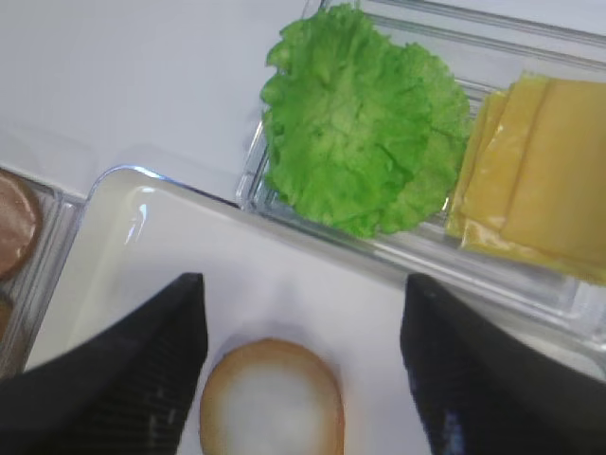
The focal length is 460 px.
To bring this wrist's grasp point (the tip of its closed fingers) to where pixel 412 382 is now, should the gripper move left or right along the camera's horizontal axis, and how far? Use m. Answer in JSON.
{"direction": "right", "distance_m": 0.026}

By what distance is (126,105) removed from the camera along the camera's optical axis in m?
0.374

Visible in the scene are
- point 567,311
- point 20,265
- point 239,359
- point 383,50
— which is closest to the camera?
point 567,311

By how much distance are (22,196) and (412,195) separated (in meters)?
0.296

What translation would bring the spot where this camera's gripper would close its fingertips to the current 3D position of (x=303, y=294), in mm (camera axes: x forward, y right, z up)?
(187, -1, -29)

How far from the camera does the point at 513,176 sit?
24.8cm

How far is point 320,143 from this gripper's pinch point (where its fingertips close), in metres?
0.153

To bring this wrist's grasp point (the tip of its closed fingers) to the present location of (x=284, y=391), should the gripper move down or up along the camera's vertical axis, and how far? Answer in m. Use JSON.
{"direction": "down", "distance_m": 0.084}

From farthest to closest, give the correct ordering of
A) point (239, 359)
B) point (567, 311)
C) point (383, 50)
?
point (239, 359) → point (383, 50) → point (567, 311)

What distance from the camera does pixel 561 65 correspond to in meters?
0.255

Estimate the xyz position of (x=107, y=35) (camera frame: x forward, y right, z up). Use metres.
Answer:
(0.390, -0.166, 0.148)

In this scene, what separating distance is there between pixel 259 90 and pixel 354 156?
0.113m

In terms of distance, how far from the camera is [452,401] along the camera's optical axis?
0.087m

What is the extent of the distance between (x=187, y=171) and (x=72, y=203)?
0.104m

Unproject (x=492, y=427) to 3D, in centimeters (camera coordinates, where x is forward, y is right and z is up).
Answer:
(6.9, 2.8, -3.2)

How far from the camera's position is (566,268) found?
0.231m

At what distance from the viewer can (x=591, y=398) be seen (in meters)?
0.062

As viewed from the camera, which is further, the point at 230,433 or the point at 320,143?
the point at 230,433

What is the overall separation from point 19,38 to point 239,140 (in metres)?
0.245

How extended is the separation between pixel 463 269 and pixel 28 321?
0.319 metres

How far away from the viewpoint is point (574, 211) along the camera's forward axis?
0.231m

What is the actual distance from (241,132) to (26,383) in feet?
0.943

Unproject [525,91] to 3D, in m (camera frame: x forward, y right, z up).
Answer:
(0.256, 0.121, 0.067)

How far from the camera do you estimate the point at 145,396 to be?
0.267 ft

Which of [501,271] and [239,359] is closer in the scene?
[501,271]

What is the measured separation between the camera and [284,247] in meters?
0.318
